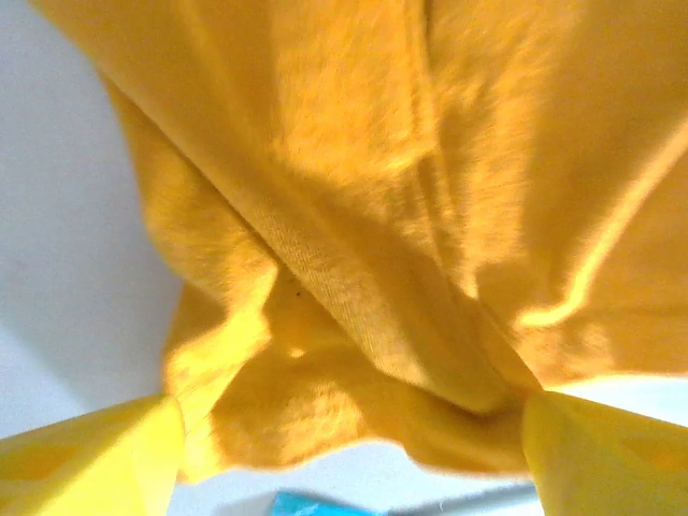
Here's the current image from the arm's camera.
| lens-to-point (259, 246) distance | 0.093 m. |
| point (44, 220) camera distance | 0.102 m. |
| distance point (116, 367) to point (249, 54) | 0.090 m. |
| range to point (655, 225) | 0.117 m. |
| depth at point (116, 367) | 0.117 m. |
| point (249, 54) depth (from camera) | 0.085 m. |
